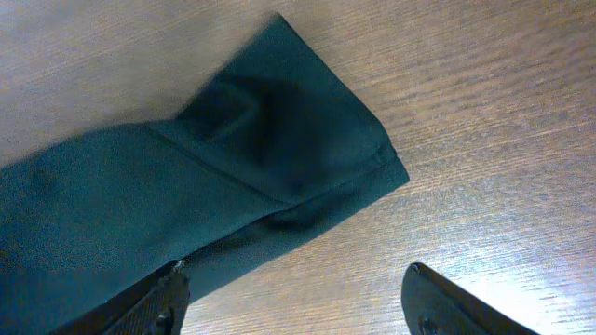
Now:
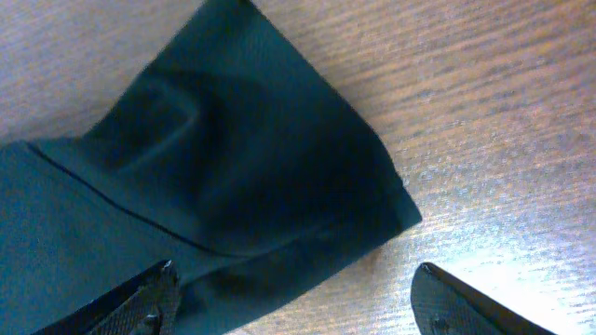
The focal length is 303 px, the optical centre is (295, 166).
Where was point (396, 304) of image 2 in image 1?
[392, 242]
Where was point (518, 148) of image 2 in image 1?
[476, 133]
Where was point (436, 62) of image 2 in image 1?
[421, 74]
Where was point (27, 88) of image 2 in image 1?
[120, 87]
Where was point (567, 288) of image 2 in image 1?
[507, 229]
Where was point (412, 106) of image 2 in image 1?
[404, 104]
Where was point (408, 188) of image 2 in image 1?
[401, 160]
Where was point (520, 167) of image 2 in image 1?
[477, 147]
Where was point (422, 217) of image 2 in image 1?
[410, 180]
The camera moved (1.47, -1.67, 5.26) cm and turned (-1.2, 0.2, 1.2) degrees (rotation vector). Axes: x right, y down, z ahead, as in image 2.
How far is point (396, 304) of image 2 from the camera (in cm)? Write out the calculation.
Same point in image 1: (392, 242)
Lens distortion: small
Corrected for the turn = (392, 242) rotated by (1.2, -0.2, -1.2) degrees = (392, 233)
Parallax in y = 233 - 304 = -71 px
Pixels from centre = 233 - 166 = 67 px
Depth = (focal length * move down - pixels from centre * move ahead) / parallax = (303 * (-1.67) - 67 * 5.26) / (-71) = (-506.01 - 352.42) / (-71) = -858.43 / (-71) = 12.1 cm
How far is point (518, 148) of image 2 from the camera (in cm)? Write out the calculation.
Same point in image 1: (476, 133)
Lens distortion: small
Corrected for the turn = (476, 133) rotated by (1.2, -0.2, -1.2) degrees = (474, 123)
Parallax in x = 474 - 518 = -44 px
Pixels from centre = 474 - 295 = 179 px
Depth = (focal length * move right - pixels from centre * move ahead) / parallax = (303 * 1.47 - 179 * 5.26) / (-44) = (445.41 - 941.54) / (-44) = -496.13 / (-44) = 11.3 cm
